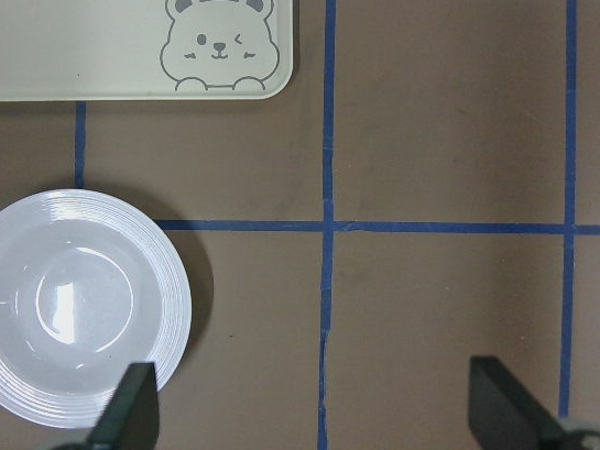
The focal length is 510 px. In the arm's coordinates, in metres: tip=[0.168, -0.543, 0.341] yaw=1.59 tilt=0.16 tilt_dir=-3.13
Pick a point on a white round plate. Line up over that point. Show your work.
White round plate: at (69, 293)
Where the gripper would land: (286, 263)
Offset right in the image ≈ -0.211 m
Offset up in the image ≈ -0.023 m
Image right, in the arm's axes = (cos(yaw), sin(yaw)) = (cos(1.59), sin(1.59)) = (-0.019, 1.000)
Image up, in the arm's axes = (-sin(yaw), cos(yaw)) = (-1.000, -0.019)
Move = offset right × image right + offset up × image up = -0.211 × (-0.019, 1.000) + (-0.023) × (-1.000, -0.019) = (0.027, -0.211) m
Target = tip + move = (0.168, -0.543) + (0.027, -0.211) = (0.195, -0.754) m
Distance to move = √(0.027² + (-0.211)²) = 0.213 m
Lined up to begin with (within 0.02 m)? 0.213 ≥ 0.02, so no
